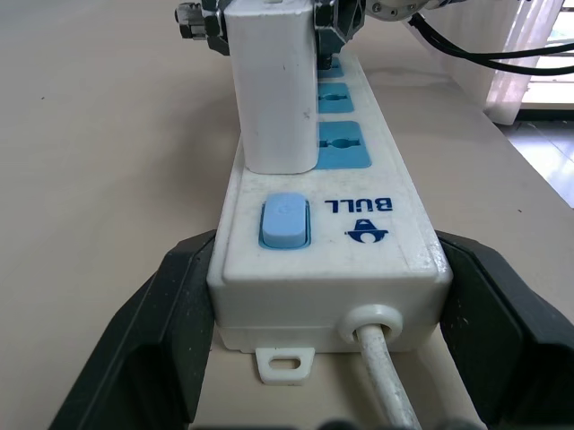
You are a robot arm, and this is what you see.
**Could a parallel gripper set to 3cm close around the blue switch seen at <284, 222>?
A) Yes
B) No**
A

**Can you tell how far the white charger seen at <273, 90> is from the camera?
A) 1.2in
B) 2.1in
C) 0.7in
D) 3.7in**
D

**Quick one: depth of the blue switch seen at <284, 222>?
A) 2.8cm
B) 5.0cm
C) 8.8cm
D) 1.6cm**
C

